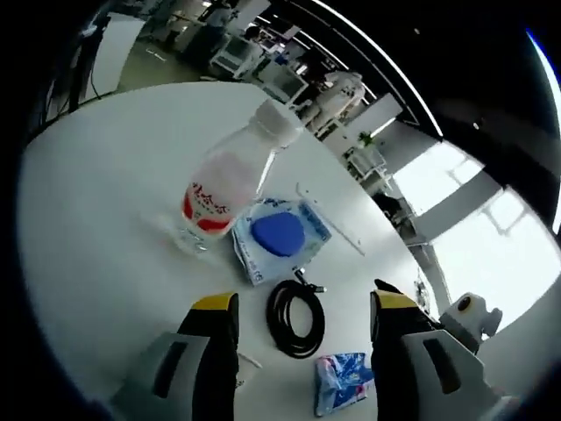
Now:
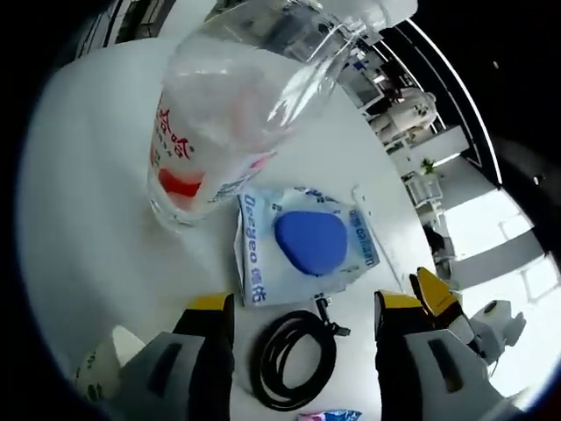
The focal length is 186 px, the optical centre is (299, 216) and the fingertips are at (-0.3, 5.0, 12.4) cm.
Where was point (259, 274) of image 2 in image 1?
[254, 263]
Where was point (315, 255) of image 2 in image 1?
[283, 243]
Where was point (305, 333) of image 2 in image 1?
[293, 296]
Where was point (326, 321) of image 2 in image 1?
[305, 283]
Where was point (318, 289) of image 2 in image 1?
[292, 264]
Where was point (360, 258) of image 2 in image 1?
[316, 236]
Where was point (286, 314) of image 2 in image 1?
[276, 285]
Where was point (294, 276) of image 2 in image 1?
[273, 259]
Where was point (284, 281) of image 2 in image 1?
[268, 264]
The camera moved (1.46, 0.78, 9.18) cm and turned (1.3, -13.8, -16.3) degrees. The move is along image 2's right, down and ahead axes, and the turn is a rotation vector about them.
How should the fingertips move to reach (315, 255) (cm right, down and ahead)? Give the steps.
Same point in image 1: (283, 243)
Lens distortion: small
Without the rotation = (283, 243) rotated by (-1.3, 13.8, 16.3) degrees = (320, 248)
Parallax in y = 248 − 255 = -7 px, too small to triangulate
Depth by eye ≈ 19.5 cm
Right of the camera = (x − centre x) × depth / focal length = (315 − 299) × 19.5 / 186 = 1.7 cm
Down from the camera = (y − centre y) × depth / focal length = (255 − 216) × 19.5 / 186 = 4.1 cm
Offset = (right, down, depth) − fingertips = (1.7, 4.1, 19.5) − (-0.3, 5.0, 12.4) = (2.0, -0.9, 7.1) cm
Between the fingers? no
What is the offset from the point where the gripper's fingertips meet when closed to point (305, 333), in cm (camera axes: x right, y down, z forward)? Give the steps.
Same point in image 1: (293, 296)
Lens distortion: too large to triangulate
Depth by eye ≈ 15.3 cm
Right of the camera ≈ 0.6 cm
Down from the camera ≈ 11.3 cm
Offset = (right, down, depth) − fingertips = (0.6, 11.3, 15.3) − (-0.3, 5.0, 12.4) = (0.9, 6.3, 2.9) cm
Between the fingers? no
